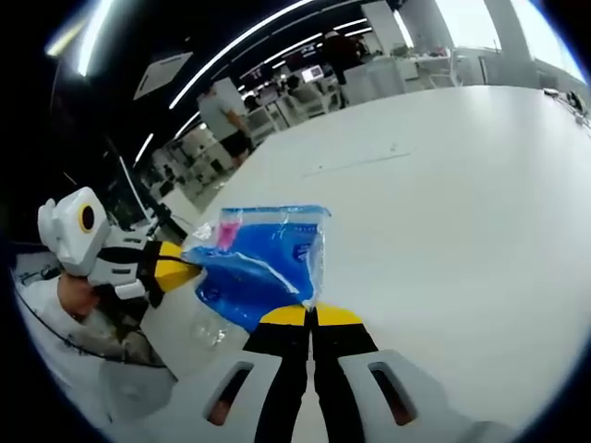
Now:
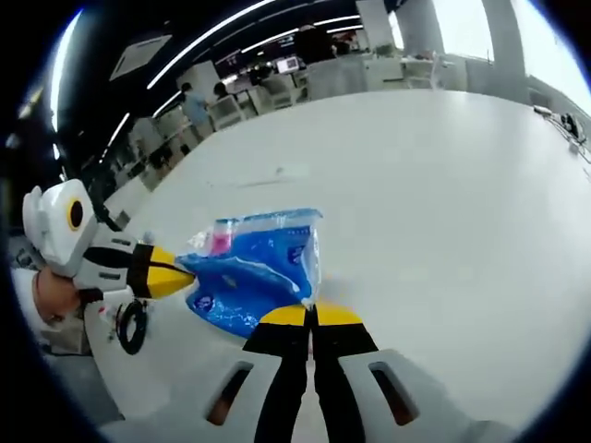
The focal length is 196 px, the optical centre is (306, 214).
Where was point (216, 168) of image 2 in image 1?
[311, 157]
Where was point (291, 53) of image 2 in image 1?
[314, 62]
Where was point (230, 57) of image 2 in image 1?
[254, 70]
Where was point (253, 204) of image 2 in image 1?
[386, 173]
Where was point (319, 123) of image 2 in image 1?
[394, 117]
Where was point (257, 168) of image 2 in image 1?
[365, 151]
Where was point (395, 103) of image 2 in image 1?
[445, 100]
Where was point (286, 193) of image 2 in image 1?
[411, 163]
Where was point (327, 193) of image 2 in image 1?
[442, 160]
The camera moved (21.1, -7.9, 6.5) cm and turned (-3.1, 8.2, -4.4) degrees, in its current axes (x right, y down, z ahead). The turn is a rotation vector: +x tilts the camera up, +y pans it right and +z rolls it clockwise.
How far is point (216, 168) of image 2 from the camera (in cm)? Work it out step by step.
In image 1: (311, 157)
Lens distortion: too large to triangulate
Depth ≈ 52.5 cm
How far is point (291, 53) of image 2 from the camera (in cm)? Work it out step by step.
In image 1: (314, 62)
Lens distortion: too large to triangulate
Depth ≈ 236.7 cm
